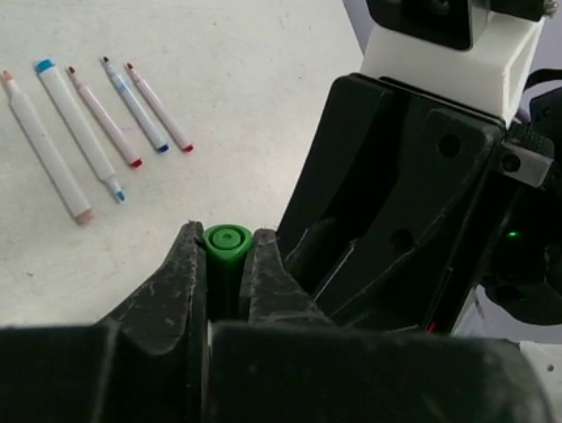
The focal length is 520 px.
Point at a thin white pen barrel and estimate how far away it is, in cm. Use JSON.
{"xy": [97, 108], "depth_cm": 38.3}
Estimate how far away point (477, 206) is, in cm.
17.6
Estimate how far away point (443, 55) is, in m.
0.177
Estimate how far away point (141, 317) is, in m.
0.083
